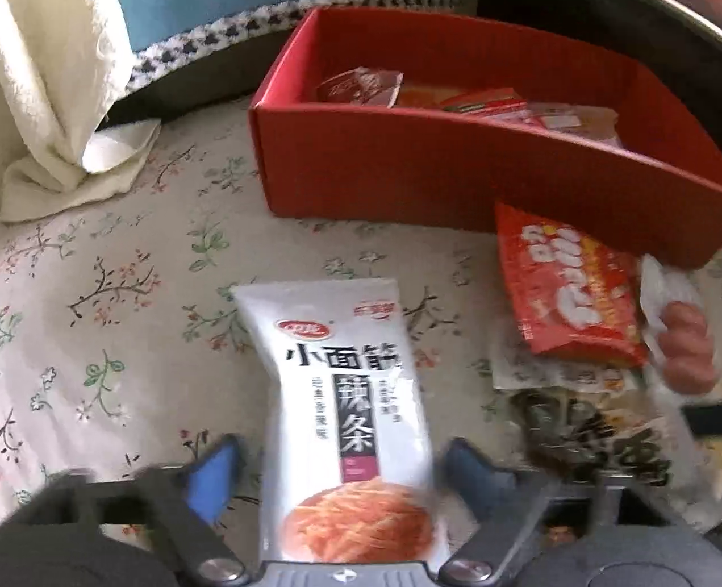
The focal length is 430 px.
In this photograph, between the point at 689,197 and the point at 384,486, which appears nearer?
the point at 384,486

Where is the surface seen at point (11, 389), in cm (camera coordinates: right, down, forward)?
(-17.7, 4.2, 15.7)

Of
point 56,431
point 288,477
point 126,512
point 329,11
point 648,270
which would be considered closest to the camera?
point 126,512

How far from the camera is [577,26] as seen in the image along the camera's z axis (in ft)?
1.006

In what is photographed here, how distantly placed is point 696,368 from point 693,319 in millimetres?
29

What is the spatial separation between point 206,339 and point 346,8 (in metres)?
0.268

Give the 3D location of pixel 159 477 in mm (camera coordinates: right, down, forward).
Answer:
(-47, 42, 84)

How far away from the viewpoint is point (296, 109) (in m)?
0.169

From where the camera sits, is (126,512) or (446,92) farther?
(446,92)

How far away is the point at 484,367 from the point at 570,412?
0.044 metres

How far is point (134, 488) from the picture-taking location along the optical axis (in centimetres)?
7.8

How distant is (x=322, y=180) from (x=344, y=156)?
0.019 m

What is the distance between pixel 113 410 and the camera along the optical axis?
0.157 m

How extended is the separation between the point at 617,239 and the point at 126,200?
0.297 meters

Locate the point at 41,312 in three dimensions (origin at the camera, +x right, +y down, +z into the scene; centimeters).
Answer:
(-17.5, 0.5, 18.5)

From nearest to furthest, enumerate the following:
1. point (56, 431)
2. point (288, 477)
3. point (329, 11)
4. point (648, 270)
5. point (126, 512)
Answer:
point (126, 512)
point (288, 477)
point (56, 431)
point (648, 270)
point (329, 11)

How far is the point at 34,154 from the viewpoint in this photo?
0.653ft

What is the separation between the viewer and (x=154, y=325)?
0.184m

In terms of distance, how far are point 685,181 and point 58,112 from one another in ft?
1.176

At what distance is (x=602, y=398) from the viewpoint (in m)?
0.169

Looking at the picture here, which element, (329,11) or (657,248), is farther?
(329,11)

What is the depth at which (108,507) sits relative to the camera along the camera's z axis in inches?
2.83

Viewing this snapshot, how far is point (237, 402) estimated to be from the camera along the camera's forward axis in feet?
0.539
